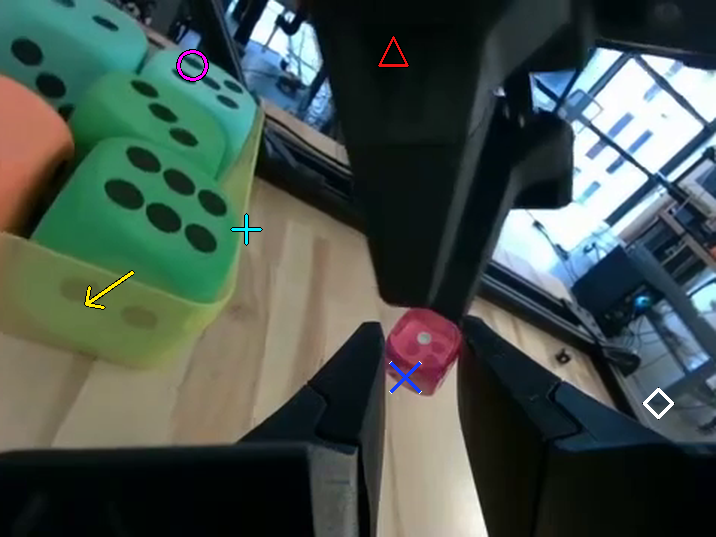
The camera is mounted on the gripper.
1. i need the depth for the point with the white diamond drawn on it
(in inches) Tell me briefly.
117.3 in or so.
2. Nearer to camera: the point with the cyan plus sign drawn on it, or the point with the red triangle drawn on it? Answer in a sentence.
The point with the red triangle drawn on it, I think.
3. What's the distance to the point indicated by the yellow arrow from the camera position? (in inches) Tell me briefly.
8.8 in.
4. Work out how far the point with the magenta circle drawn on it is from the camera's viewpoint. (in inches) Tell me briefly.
Approximately 14.4 in.
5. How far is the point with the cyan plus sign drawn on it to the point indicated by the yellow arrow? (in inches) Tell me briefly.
Roughly 7.5 in in a straight line.
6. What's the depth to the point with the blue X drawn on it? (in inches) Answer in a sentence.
I'd say 3.8 in.
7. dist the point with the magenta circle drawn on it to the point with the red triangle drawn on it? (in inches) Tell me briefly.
Roughly 12.4 in in a straight line.
